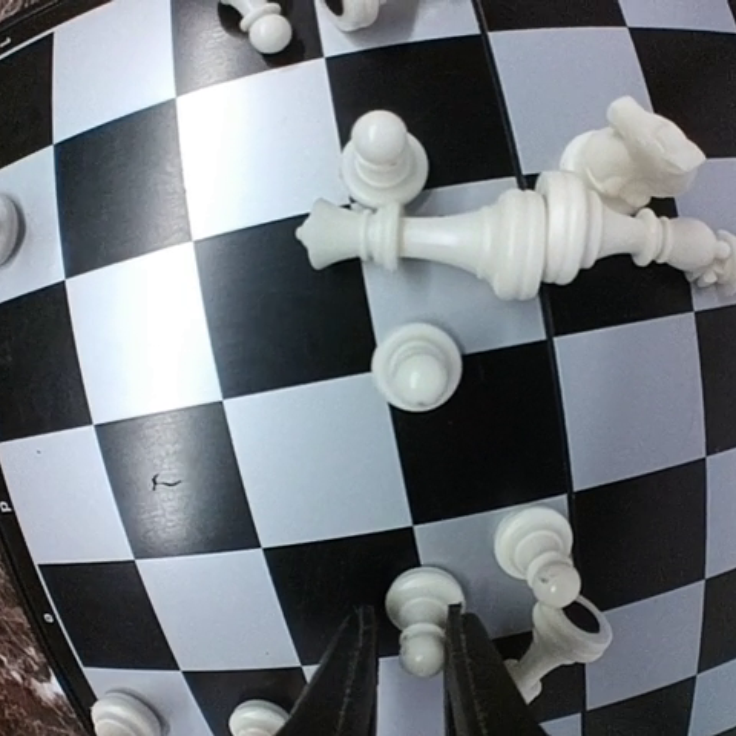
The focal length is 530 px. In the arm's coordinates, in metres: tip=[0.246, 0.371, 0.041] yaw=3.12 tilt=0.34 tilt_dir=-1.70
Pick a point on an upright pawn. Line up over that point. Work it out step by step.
Upright pawn: at (538, 549)
Going straight down, the gripper lands at: (409, 609)
Gap right in the image ≈ 0.024 m
Gap up in the image ≈ 0.019 m
Image right, in the arm's axes = (cos(yaw), sin(yaw)) = (cos(3.12), sin(3.12)) = (-1.000, 0.022)
Image up, in the arm's axes = (-sin(yaw), cos(yaw)) = (-0.022, -1.000)
Move = gap right × image right + gap up × image up = 0.024 × (-1.000, 0.022) + 0.019 × (-0.022, -1.000) = (-0.024, -0.018) m
New position = tip + move = (0.246, 0.371) + (-0.024, -0.018) = (0.222, 0.353) m
Length of the move = √((-0.024)² + (-0.018)²) = 0.030 m
Lined up before the move (within 0.02 m)? 0.030 ≥ 0.02, so no
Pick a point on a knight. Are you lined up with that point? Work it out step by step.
Knight: at (630, 154)
Going straight down, the gripper lands at: (409, 609)
Gap right in the image ≈ 0.033 m
Gap up in the image ≈ 0.087 m
Image right, in the arm's axes = (cos(yaw), sin(yaw)) = (cos(3.12), sin(3.12)) = (-1.000, 0.022)
Image up, in the arm's axes = (-sin(yaw), cos(yaw)) = (-0.022, -1.000)
Move = gap right × image right + gap up × image up = 0.033 × (-1.000, 0.022) + 0.087 × (-0.022, -1.000) = (-0.035, -0.086) m
New position = tip + move = (0.246, 0.371) + (-0.035, -0.086) = (0.211, 0.285) m
Length of the move = √((-0.035)² + (-0.086)²) = 0.093 m
Lined up (within 0.02 m)? 0.093 ≥ 0.02, so no
